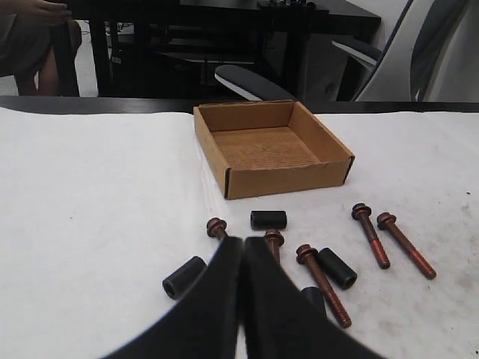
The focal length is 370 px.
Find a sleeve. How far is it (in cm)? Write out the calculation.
Pixel: (184, 277)
Edge pixels: (166, 292), (205, 262)
Span in pixels = sqrt((205 - 166)^2 + (292 - 262)^2) = 49 px
Actual span ≈ 3.6 cm
Distance from the camera = focal length * actual span / span in pixels = 370 * 3.6 / 49 = 27.2 cm
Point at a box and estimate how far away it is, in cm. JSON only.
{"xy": [288, 176], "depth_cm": 38.7}
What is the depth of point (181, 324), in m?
0.069
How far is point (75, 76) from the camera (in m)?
1.306
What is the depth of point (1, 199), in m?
0.352
